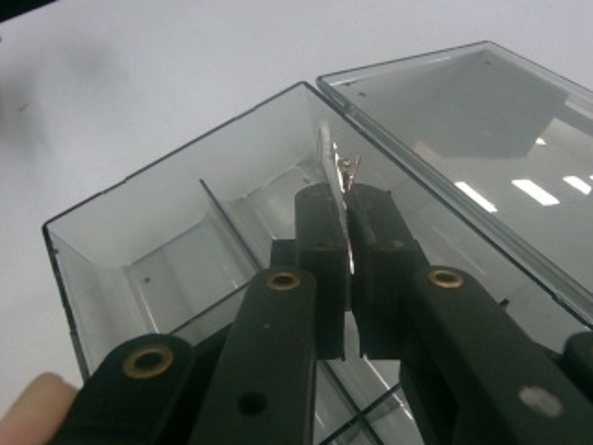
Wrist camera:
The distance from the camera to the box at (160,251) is 0.197 metres.
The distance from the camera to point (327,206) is 0.097 metres.
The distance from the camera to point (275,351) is 0.058 metres.
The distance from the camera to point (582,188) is 0.173 metres.
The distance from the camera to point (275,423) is 0.047 metres.
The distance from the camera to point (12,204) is 0.235 metres.
